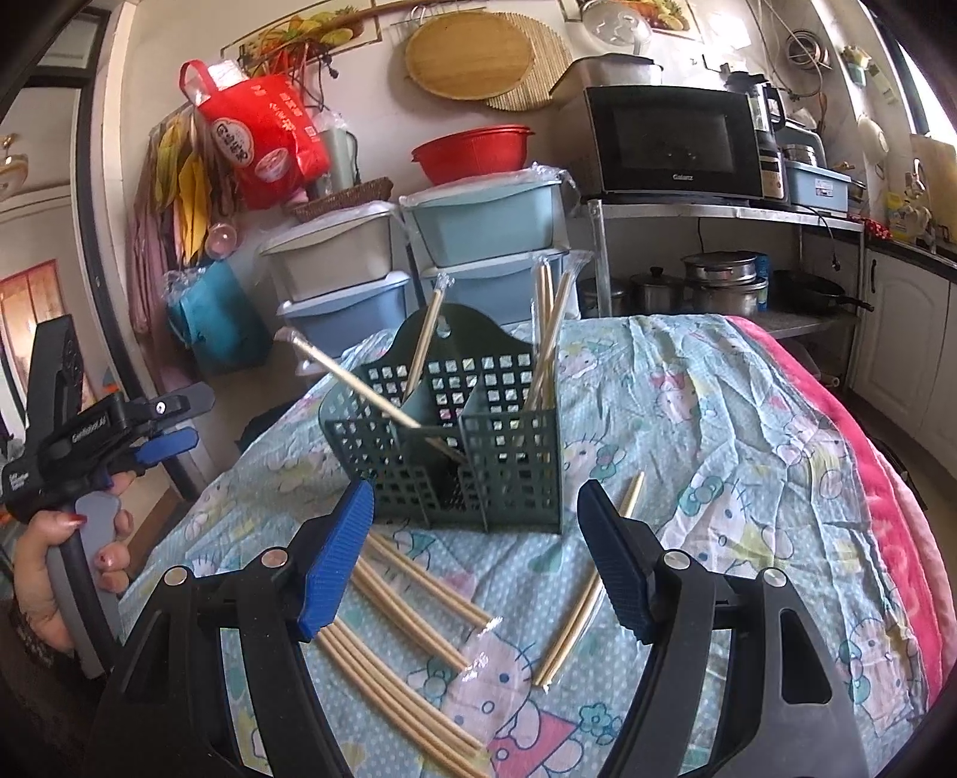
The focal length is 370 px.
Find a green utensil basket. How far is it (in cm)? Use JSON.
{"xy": [516, 474], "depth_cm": 24.4}
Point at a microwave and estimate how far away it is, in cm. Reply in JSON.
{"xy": [629, 141], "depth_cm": 58.7}
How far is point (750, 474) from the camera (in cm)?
23.3
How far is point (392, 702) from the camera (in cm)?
15.1
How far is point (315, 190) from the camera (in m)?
0.866
